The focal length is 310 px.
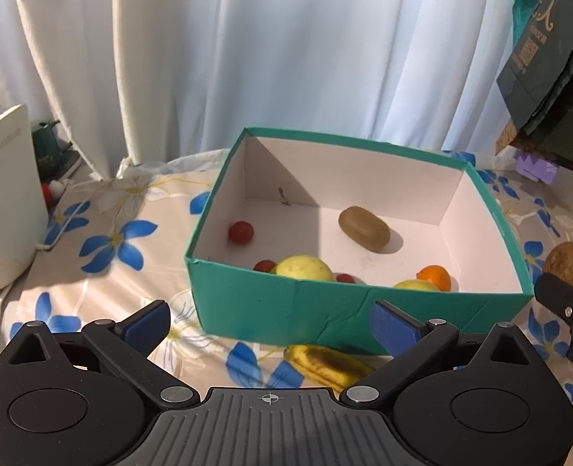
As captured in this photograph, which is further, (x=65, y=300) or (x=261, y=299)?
(x=65, y=300)

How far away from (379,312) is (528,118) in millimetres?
454

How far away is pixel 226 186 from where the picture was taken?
0.306 m

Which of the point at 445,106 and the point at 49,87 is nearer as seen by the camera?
the point at 49,87

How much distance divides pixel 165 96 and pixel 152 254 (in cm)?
26.3

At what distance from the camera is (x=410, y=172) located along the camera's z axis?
14.43 inches

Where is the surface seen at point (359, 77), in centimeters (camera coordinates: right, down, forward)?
(13.1, -27.1, 49.5)

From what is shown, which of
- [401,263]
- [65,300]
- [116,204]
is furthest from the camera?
[116,204]

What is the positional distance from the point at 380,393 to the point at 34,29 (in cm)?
51.7

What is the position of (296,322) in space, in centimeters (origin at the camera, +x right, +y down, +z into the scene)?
(0.8, 6.9, 23.9)

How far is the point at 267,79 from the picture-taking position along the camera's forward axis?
0.464 metres

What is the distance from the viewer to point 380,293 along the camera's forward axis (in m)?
0.203

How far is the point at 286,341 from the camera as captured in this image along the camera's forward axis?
0.867ft

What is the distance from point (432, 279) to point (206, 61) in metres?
0.425

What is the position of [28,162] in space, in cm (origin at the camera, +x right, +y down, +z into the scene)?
(-34.0, -9.3, 30.7)

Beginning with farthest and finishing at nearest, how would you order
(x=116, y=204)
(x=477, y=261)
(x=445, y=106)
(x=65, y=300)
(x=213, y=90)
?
(x=445, y=106), (x=213, y=90), (x=116, y=204), (x=477, y=261), (x=65, y=300)

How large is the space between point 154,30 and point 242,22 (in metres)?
0.126

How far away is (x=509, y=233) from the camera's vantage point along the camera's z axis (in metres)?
0.253

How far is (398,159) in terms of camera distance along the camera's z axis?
0.356 metres

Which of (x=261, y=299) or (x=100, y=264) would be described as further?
(x=100, y=264)

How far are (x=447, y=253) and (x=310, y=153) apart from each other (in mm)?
221

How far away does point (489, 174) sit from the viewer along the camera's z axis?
0.546m

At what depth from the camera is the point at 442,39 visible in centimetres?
43.7
